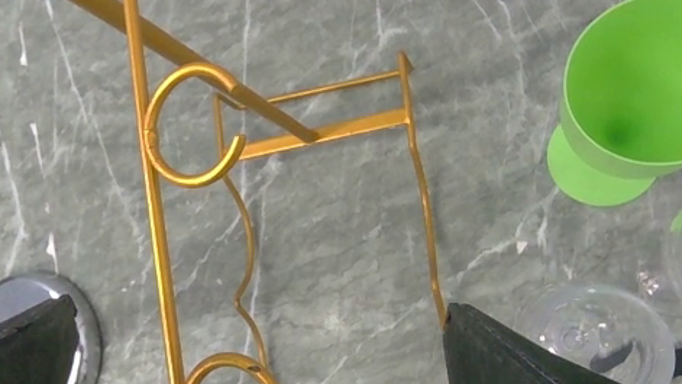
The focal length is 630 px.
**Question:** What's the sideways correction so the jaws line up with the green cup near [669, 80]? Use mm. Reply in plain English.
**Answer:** Looks like 215 millimetres right.

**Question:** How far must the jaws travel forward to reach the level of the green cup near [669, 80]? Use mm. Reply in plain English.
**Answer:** I'd say 200 millimetres.

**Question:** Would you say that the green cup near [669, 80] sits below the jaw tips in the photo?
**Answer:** No.

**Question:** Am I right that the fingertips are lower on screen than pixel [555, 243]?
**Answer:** Yes.

